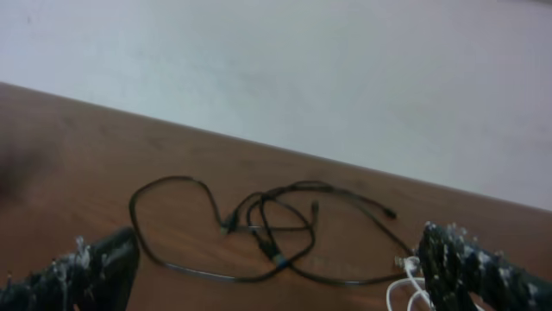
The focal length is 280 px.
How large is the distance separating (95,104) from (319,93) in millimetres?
556

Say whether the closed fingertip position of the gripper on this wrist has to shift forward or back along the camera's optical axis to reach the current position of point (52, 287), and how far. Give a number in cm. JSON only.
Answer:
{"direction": "back", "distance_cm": 3.4}

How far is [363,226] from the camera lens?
426 millimetres

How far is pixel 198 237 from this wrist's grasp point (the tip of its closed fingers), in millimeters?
288

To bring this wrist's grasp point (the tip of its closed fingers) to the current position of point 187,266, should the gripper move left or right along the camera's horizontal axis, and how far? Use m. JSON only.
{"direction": "left", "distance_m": 0.097}

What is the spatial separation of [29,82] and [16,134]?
0.923 feet

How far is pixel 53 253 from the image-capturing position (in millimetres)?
304

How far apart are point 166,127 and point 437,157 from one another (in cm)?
59.2

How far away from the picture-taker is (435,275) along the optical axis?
84 millimetres

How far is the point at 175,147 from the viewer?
56.7 centimetres

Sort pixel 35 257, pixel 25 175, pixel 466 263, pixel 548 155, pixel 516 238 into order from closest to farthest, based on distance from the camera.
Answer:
pixel 466 263 → pixel 35 257 → pixel 25 175 → pixel 516 238 → pixel 548 155

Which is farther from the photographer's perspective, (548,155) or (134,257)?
(548,155)

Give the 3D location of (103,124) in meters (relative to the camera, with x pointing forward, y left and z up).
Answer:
(0.607, 0.372, 0.064)

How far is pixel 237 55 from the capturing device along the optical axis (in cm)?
57.7

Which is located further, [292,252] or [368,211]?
[368,211]

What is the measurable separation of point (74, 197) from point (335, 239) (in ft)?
1.21

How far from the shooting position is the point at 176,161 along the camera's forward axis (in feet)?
1.69

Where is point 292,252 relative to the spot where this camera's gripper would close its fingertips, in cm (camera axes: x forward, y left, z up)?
(26.2, -2.5, -9.0)

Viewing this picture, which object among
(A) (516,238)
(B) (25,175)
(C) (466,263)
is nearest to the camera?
(C) (466,263)

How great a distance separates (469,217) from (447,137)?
0.513ft

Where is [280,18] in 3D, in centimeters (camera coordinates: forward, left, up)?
(53.3, -1.4, 25.9)

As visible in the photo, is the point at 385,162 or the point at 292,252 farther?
the point at 385,162

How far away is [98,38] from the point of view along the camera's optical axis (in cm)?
62.7

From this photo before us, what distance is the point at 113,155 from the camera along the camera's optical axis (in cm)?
50.1

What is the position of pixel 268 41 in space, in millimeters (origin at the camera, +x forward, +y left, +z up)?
(553, 9, 224)

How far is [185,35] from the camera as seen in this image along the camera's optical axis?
584 millimetres

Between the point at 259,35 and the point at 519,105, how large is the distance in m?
0.50
